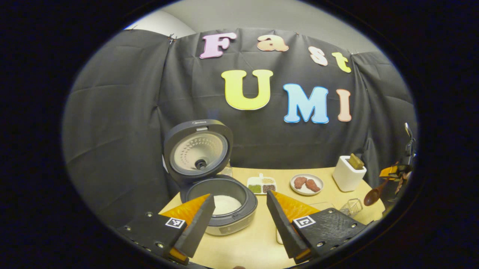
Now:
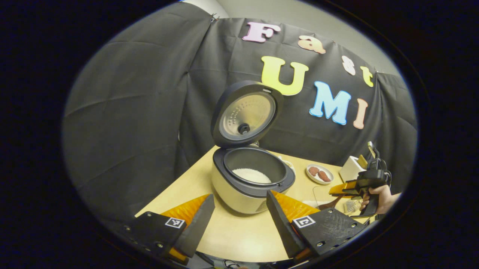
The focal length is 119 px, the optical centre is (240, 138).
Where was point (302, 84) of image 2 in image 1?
[269, 92]
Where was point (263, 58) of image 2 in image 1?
[223, 74]
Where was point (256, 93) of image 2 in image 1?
[194, 134]
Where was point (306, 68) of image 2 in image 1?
[270, 73]
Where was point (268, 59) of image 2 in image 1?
[228, 74]
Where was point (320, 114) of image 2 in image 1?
[297, 119]
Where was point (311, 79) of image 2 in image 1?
[279, 83]
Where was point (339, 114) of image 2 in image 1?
[319, 113]
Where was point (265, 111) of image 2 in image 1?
[217, 144]
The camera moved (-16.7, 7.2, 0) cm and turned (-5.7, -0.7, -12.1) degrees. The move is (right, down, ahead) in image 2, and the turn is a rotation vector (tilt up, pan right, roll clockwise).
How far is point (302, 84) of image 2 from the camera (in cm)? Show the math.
In image 1: (269, 92)
Lens distortion: too large to triangulate
Estimated depth ≈ 69.2 cm
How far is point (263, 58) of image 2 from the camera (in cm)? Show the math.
In image 1: (223, 74)
Lens distortion: too large to triangulate
Estimated depth ≈ 66.5 cm
